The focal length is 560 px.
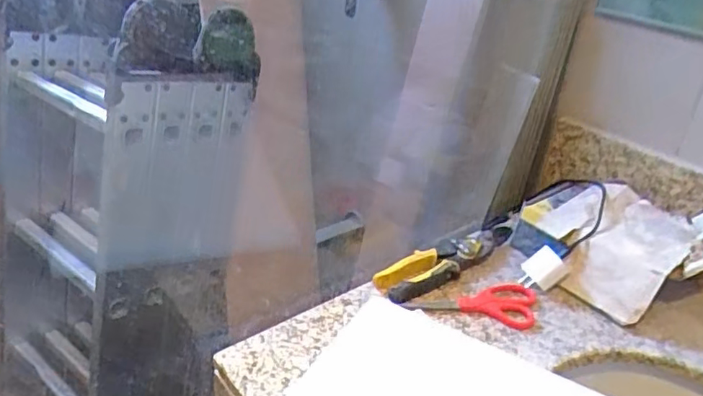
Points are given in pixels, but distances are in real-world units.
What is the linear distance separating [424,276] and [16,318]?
95.9 cm

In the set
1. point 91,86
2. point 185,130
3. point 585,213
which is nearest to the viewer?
point 585,213

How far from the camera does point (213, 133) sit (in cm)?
88.3

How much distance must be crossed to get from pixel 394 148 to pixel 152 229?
1.479 feet

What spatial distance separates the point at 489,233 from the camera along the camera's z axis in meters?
0.81

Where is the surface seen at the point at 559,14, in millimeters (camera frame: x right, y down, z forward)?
(290, -257, 799)

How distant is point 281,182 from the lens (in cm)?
92.6

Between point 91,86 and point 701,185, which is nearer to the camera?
point 701,185

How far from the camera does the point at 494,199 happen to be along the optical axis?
0.89 metres

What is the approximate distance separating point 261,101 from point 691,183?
85.4 cm

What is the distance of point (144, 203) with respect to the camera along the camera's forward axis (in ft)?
2.85

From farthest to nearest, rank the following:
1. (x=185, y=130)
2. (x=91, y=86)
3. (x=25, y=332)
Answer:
(x=25, y=332), (x=91, y=86), (x=185, y=130)

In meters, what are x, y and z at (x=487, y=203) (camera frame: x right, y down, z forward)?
(0.213, 0.008, 0.893)

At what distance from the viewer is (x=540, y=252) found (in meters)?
0.74

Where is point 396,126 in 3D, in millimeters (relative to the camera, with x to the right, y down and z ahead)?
(86, -136, 1075)

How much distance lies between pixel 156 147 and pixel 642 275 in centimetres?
67.9

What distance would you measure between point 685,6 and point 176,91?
4.251 ft

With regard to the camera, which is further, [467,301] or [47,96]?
[47,96]

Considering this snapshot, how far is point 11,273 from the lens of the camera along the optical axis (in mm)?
1192

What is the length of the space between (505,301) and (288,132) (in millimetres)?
726

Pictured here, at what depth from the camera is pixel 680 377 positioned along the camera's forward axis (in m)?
0.65

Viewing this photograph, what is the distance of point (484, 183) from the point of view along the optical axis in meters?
0.90

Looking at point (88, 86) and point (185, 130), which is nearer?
point (185, 130)
